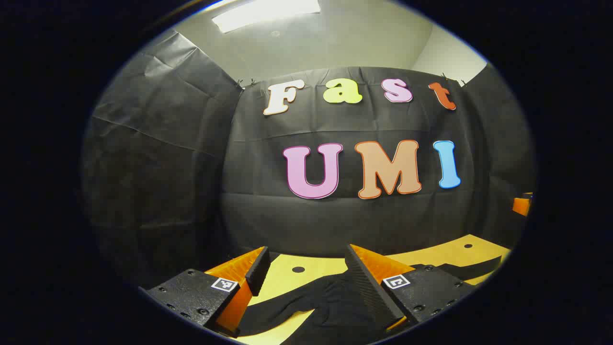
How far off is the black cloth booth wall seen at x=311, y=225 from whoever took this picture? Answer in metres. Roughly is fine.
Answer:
Roughly 0.67 metres
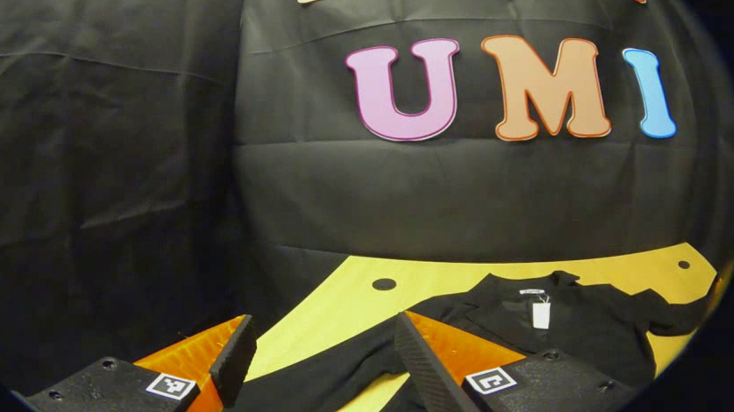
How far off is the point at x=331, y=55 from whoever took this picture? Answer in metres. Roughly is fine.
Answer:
Roughly 0.71 metres
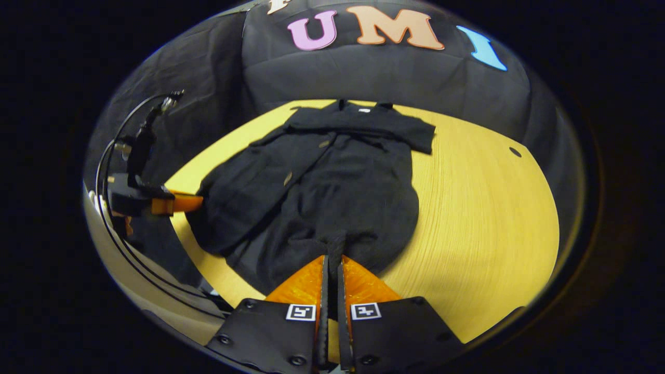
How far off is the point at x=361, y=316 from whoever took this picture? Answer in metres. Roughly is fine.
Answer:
Roughly 0.06 metres
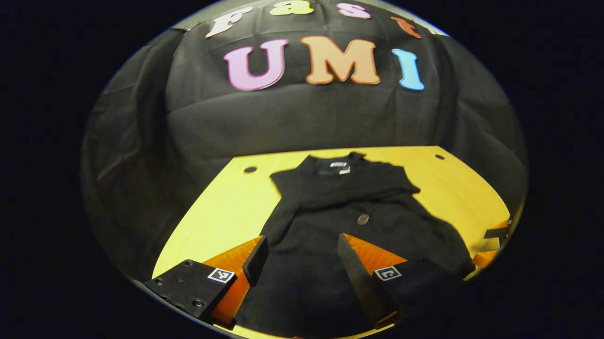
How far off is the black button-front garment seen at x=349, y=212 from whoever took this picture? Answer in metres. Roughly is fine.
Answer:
Roughly 0.30 metres
